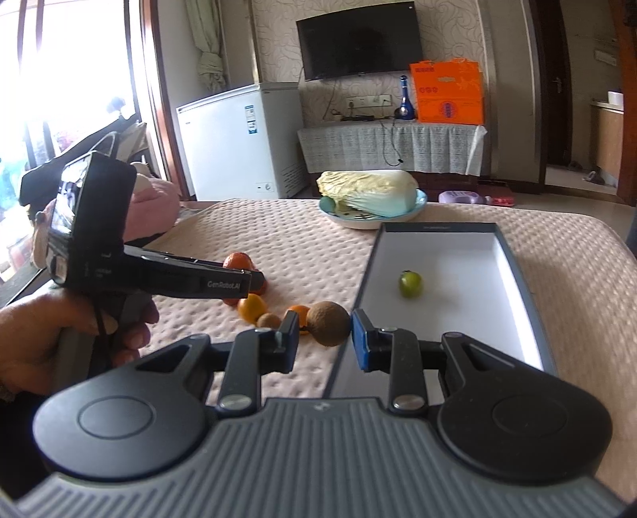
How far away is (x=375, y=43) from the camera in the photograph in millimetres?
1726

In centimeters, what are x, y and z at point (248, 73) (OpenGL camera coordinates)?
(-66.6, 152.7, -225.0)

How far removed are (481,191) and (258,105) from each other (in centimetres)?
153.6

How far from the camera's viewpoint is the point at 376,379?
231 mm

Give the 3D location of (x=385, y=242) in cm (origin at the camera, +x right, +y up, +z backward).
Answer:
(9.0, 0.4, -42.1)

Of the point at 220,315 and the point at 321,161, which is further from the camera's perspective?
the point at 321,161

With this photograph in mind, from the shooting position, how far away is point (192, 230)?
0.612 m

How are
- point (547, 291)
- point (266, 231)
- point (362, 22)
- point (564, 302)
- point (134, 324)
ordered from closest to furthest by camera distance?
1. point (134, 324)
2. point (564, 302)
3. point (547, 291)
4. point (266, 231)
5. point (362, 22)

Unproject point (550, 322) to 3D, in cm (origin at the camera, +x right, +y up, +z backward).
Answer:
(24.6, -8.4, -24.2)

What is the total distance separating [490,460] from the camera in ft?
0.115

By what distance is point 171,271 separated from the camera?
159 mm

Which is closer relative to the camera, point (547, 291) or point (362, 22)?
point (547, 291)

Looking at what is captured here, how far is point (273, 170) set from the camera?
1925 mm

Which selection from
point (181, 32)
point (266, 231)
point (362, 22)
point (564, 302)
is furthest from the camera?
point (181, 32)

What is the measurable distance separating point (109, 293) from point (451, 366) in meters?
0.188

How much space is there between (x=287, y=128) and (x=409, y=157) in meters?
0.892

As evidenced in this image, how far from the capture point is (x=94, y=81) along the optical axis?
4.800 feet

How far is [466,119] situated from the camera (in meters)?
1.466

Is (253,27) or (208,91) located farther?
(208,91)

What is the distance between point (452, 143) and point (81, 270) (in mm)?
1800

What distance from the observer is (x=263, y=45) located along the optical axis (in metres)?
2.091

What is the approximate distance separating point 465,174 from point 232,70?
2.177 meters

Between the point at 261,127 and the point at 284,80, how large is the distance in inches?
29.48
